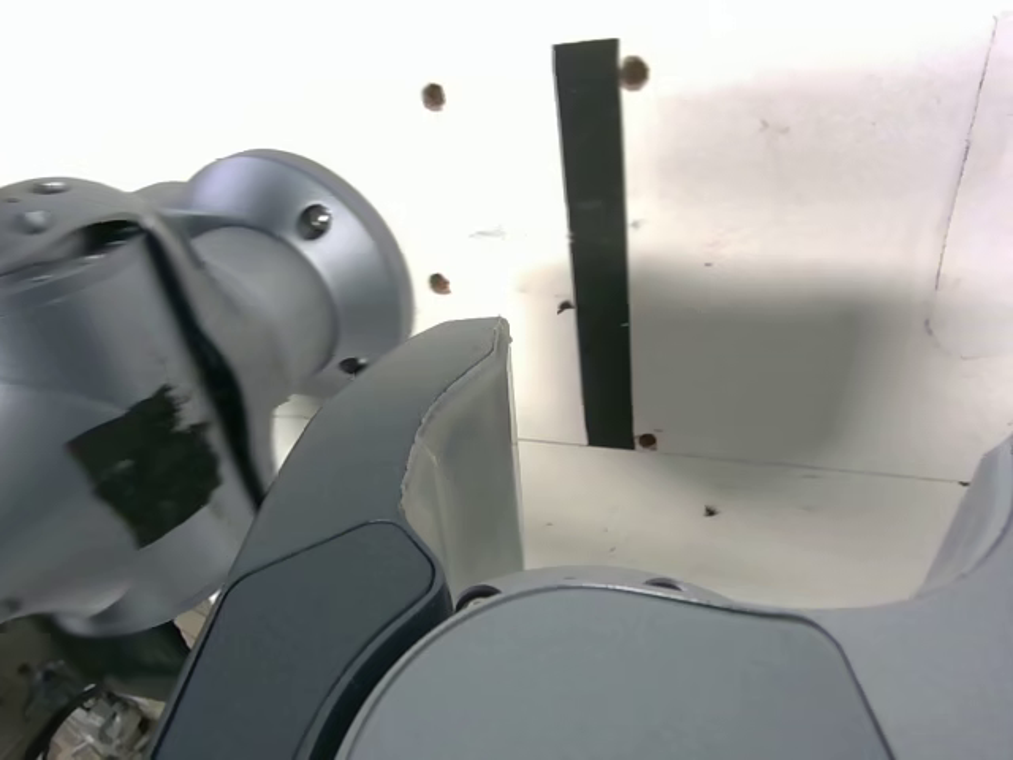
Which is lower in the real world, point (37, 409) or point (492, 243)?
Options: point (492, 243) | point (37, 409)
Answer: point (492, 243)
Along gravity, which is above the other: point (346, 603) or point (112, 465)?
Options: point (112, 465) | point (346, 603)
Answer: point (346, 603)
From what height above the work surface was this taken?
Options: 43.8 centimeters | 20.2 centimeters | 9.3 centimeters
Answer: 20.2 centimeters
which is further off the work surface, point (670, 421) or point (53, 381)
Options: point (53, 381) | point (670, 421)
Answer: point (53, 381)
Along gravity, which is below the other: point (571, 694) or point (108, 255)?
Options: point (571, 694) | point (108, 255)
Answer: point (108, 255)
